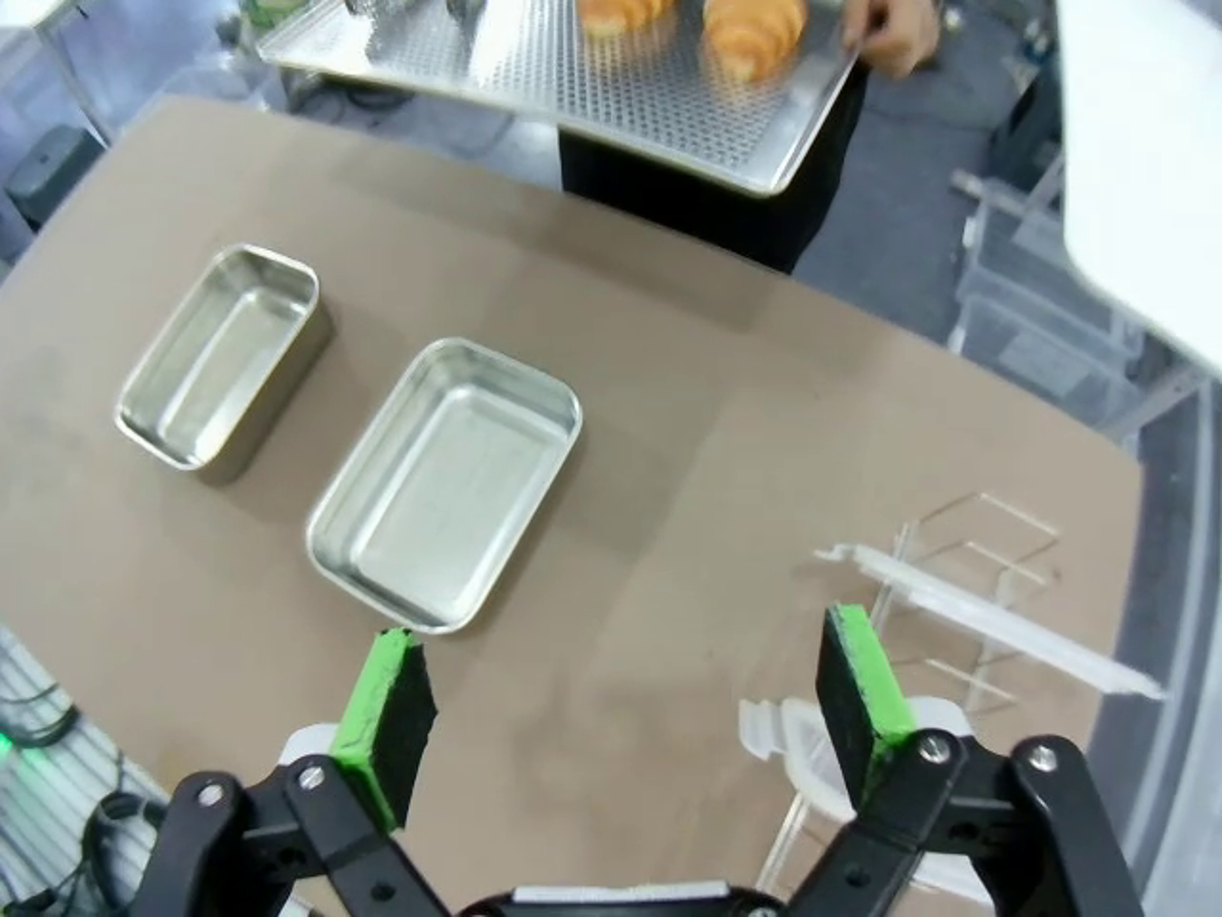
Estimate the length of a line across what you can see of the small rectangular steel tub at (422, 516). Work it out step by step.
Real span ~ 12.7 cm
Edges: (364, 433), (523, 528)
Span in pixels = sqrt((523 - 364)**2 + (528 - 433)**2) = 185 px
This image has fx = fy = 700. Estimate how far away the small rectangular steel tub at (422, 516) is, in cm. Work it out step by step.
Distance = focal length * real span / span in pixels = 700 * 12.7 / 185 = 48.1 cm
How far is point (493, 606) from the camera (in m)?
0.459
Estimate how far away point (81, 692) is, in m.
0.431
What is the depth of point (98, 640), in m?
0.446
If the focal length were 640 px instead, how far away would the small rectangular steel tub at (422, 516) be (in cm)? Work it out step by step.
Distance = focal length * real span / span in pixels = 640 * 12.7 / 185 = 43.9 cm
